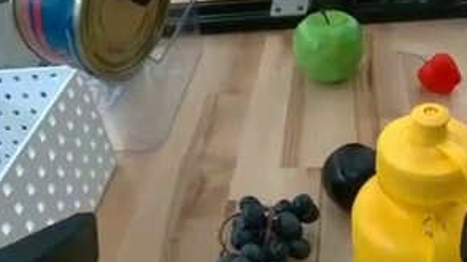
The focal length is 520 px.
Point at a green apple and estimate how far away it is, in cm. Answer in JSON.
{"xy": [329, 32], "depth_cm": 56.4}
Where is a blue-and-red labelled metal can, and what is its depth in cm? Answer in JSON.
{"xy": [89, 30], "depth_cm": 25.4}
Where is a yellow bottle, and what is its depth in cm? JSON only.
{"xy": [416, 199], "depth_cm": 24.1}
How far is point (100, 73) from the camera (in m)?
0.275
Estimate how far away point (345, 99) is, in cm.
57.5
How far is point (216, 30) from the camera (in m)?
0.742
